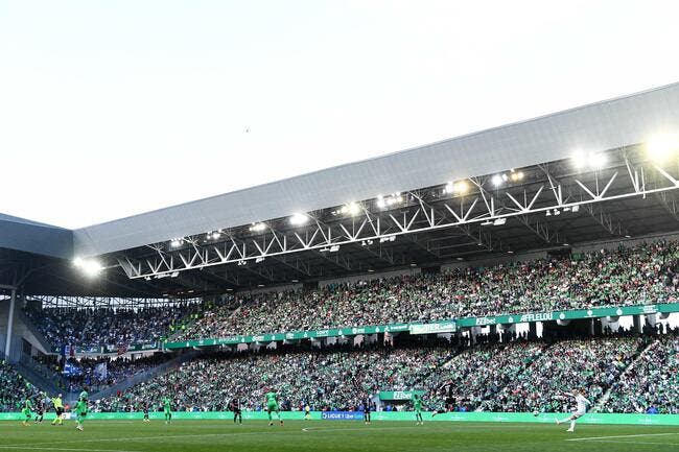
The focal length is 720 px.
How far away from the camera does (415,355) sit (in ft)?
185

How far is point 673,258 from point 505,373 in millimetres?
13674

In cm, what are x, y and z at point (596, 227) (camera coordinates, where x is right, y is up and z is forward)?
(1868, -8, 5216)

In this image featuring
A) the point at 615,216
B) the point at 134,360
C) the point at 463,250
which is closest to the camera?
the point at 615,216

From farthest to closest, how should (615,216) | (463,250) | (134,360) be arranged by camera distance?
(134,360) → (463,250) → (615,216)

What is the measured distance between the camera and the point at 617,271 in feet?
163

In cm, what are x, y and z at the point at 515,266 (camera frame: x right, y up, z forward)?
(1393, -322, 5691)

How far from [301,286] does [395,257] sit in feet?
43.2

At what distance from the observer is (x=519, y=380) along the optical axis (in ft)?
155

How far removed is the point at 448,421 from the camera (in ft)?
139

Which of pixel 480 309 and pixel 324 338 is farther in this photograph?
pixel 324 338

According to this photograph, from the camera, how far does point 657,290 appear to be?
45.3m

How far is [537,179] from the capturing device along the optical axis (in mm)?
44344

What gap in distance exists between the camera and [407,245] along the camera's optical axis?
5956 centimetres

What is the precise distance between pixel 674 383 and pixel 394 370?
820 inches

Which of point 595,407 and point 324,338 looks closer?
point 595,407

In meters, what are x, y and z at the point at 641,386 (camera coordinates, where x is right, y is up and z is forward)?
(17.28, -9.19, 41.09)

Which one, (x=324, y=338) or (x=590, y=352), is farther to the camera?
(x=324, y=338)

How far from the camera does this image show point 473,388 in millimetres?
48219

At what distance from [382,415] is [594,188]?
20456 millimetres

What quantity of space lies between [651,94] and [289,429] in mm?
24769

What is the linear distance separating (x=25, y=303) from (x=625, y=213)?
6035cm

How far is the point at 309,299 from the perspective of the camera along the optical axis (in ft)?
223
